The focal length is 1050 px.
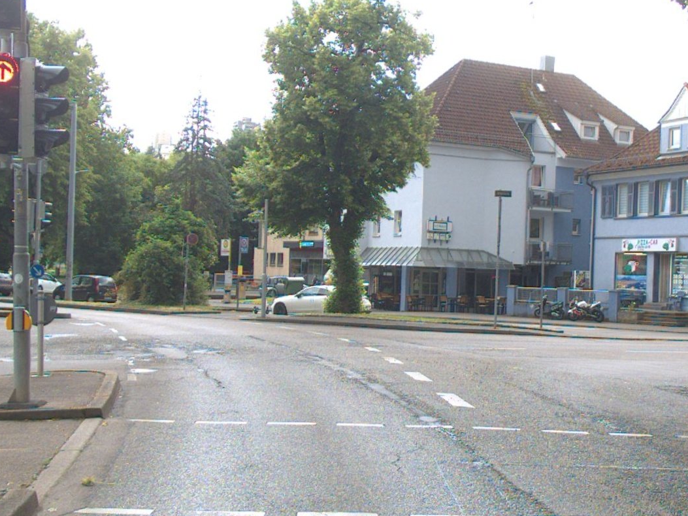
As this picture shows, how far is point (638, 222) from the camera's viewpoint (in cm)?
5149

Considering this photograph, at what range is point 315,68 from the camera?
3691cm

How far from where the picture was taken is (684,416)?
12.3 m

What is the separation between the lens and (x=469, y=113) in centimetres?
5986

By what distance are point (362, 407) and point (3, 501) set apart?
616 cm

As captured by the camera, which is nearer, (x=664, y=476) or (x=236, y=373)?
(x=664, y=476)

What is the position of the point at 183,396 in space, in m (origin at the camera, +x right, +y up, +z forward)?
(-1.96, -1.62, 13.09)

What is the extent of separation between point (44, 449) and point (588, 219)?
55.3m

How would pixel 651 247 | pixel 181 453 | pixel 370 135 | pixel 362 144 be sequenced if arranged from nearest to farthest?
pixel 181 453, pixel 370 135, pixel 362 144, pixel 651 247

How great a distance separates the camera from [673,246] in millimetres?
48733

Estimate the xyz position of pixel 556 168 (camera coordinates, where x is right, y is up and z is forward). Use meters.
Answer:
(12.35, 4.99, 60.57)

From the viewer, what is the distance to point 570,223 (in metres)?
60.9

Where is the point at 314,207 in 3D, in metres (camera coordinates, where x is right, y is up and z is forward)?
(-1.04, 1.73, 37.93)

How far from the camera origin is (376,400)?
42.2 ft

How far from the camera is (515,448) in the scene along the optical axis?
9.40 metres

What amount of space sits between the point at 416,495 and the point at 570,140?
5632 cm

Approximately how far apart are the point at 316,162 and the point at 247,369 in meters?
22.1

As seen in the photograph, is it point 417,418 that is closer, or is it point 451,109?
point 417,418

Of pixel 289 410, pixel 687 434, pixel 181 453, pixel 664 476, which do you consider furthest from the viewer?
pixel 289 410

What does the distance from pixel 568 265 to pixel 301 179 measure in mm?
26738

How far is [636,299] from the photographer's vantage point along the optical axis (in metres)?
50.9

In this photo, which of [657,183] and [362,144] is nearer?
[362,144]

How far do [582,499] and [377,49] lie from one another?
29.9 m
